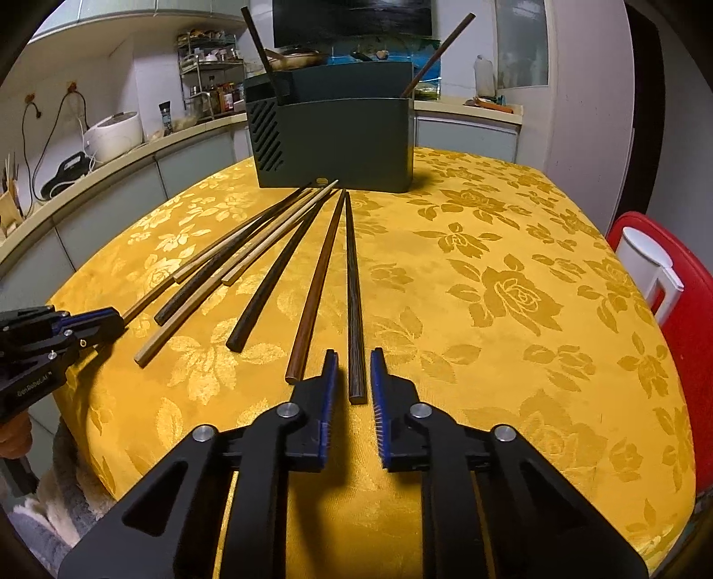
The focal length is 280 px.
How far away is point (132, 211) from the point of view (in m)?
0.64

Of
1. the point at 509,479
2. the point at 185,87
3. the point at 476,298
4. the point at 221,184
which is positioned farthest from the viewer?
the point at 185,87

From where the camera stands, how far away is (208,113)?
3.423 ft

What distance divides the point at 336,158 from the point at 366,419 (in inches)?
11.34

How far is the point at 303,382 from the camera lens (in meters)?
0.10

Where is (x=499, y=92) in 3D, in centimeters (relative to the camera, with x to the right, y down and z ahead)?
(71.3, -97.9, 93.6)

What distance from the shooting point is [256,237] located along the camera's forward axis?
239 millimetres

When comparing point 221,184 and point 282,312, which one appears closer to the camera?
point 282,312

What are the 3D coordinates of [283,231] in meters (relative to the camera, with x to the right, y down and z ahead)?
(-0.064, -0.055, 0.239)

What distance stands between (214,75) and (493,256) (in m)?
1.68

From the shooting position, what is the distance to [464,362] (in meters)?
0.13

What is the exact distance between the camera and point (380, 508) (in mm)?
79

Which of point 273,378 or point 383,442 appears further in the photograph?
point 273,378

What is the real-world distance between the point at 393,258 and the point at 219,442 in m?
0.17

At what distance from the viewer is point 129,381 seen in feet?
0.39

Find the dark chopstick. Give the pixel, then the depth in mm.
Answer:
(354, 303), 161 mm

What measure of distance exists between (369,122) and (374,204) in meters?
0.09

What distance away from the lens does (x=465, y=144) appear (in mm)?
840
